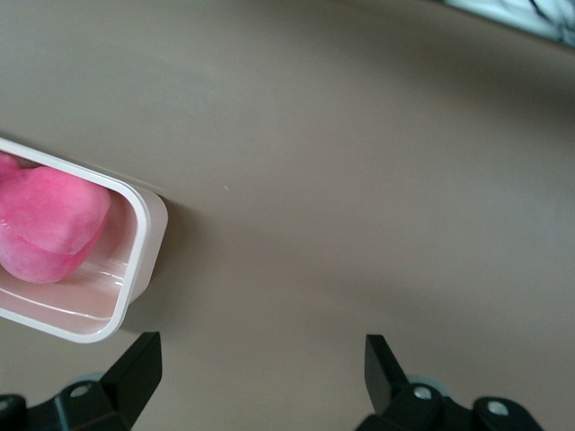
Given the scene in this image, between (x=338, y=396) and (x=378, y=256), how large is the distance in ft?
0.870

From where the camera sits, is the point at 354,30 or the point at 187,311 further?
the point at 187,311

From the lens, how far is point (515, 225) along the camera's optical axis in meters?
0.579

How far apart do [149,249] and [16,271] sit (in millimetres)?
211

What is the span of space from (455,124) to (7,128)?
0.769 m

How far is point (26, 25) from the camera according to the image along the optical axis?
588 millimetres

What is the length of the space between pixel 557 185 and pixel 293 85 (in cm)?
46.8

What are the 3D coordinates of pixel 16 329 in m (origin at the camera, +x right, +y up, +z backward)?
(-0.507, -0.210, -0.640)

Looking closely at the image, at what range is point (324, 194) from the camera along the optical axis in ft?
1.937

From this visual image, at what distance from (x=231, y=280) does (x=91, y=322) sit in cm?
22.0

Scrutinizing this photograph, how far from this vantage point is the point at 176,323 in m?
0.624

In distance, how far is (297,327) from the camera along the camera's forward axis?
2.013 feet

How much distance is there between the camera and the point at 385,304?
60.2 centimetres

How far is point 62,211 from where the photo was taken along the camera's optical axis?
50.6 centimetres

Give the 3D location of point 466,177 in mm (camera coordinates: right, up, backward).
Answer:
(295, 66, -576)

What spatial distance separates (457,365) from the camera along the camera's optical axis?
1.987 ft

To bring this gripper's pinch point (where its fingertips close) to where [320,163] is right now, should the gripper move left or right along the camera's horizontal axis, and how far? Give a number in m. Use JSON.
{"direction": "right", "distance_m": 0.062}

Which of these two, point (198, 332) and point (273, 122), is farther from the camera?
point (198, 332)

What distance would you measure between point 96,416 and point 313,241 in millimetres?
508

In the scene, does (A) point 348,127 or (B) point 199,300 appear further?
(B) point 199,300

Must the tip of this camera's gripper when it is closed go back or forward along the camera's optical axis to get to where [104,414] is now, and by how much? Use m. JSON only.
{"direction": "back", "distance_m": 0.067}

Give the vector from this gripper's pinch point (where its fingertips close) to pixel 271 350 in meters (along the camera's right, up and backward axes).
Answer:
(-0.021, -0.179, -0.456)

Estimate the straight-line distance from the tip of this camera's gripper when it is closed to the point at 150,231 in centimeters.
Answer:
36.1

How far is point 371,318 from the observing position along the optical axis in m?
0.606

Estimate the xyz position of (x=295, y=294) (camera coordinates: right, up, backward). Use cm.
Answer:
(0.9, -13.7, -60.8)
